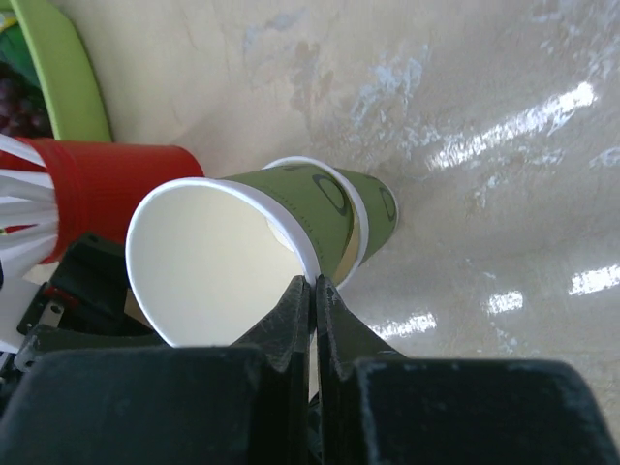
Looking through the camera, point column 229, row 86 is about 37.9cm away.
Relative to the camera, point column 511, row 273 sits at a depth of 27.9cm.
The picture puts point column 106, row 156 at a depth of 33.3cm.
